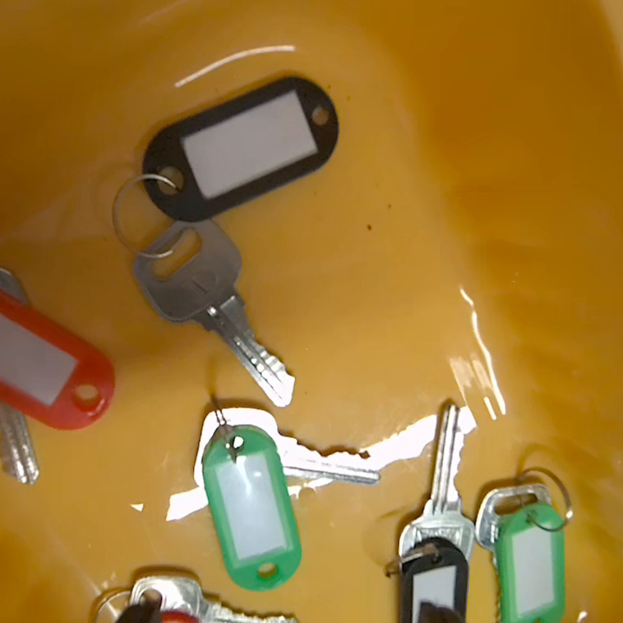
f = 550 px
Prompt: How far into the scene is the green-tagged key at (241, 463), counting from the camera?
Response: 147 millimetres

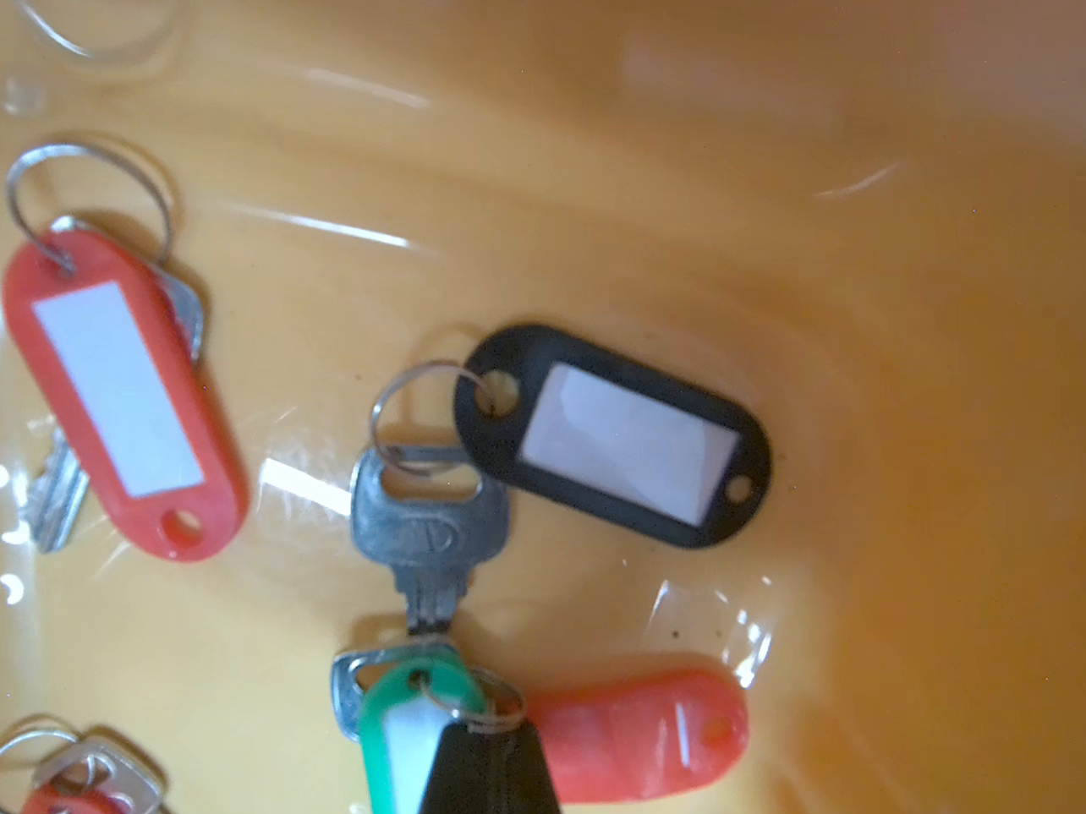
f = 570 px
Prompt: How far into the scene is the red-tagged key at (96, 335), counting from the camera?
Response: 81 millimetres

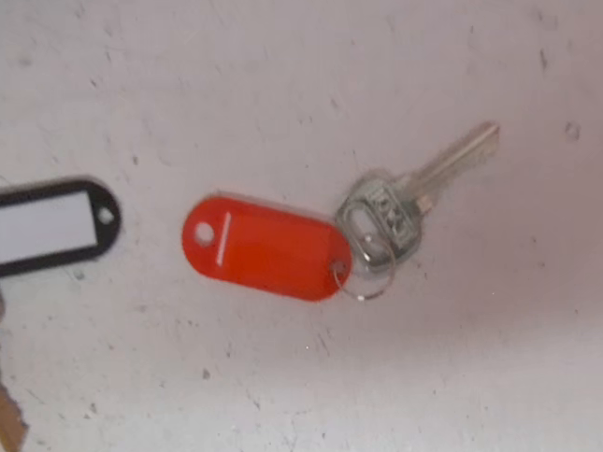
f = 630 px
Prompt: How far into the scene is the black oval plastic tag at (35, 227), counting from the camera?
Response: 180 millimetres

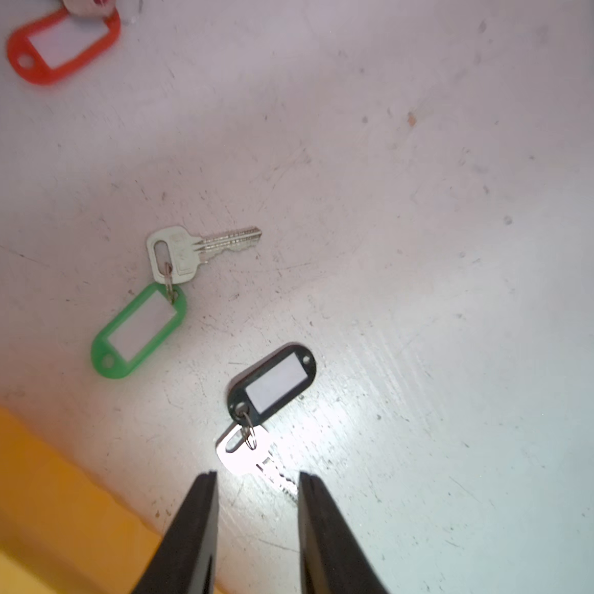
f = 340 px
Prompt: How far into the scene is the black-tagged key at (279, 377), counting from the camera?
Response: 167 millimetres

